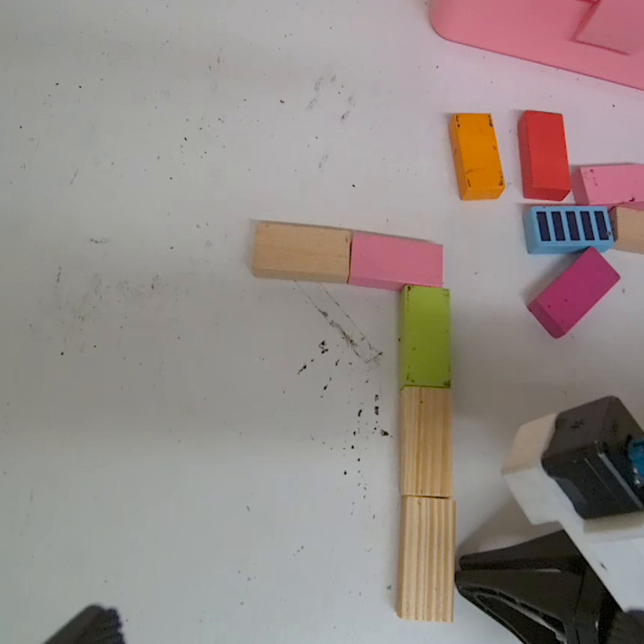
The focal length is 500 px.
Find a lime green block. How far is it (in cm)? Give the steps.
Location: (424, 301)
Edges: (425, 287), (425, 386)
Size in pixels = 386 - 287 = 99 px
Physical size ≈ 5.9 cm
Distance from the camera = focal length × physical size / size in pixels = 500 × 5.9 / 99 = 29.8 cm
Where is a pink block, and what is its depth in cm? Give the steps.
Location: (560, 307)
Edges: (542, 324), (606, 261)
Size in pixels = √((606 - 542)² + (324 - 261)²) = 90 px
Physical size ≈ 6.2 cm
Distance from the camera = focal length × physical size / size in pixels = 500 × 6.2 / 90 = 34.4 cm
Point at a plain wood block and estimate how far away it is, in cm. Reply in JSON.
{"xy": [428, 514], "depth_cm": 28.1}
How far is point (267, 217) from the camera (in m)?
0.328
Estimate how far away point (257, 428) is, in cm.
29.2
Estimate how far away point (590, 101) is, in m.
0.390
